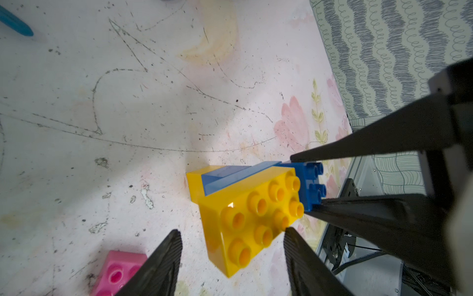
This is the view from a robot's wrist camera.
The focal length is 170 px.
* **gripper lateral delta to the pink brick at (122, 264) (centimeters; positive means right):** -8.7
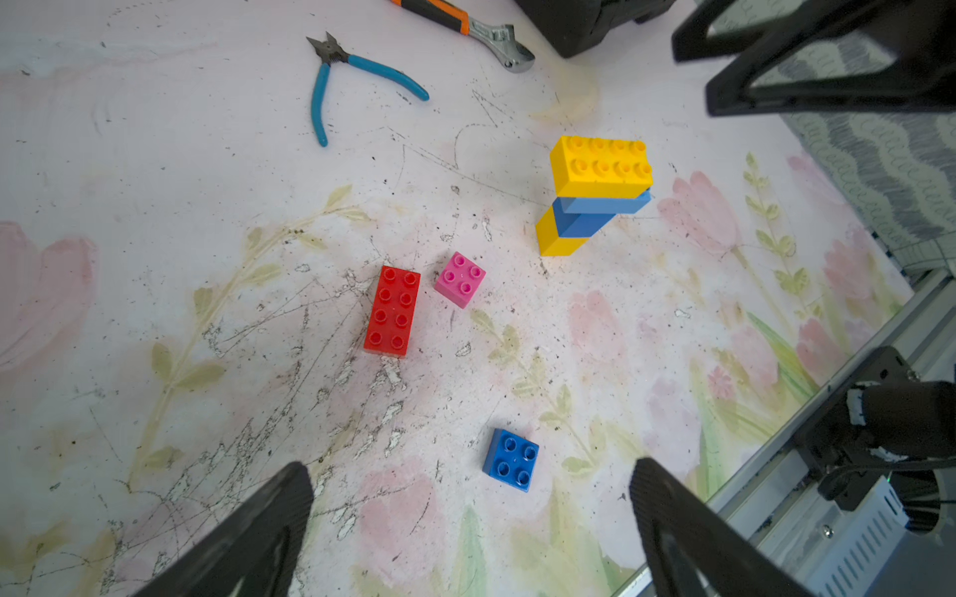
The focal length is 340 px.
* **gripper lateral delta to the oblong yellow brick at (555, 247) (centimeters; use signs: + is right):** 7.8
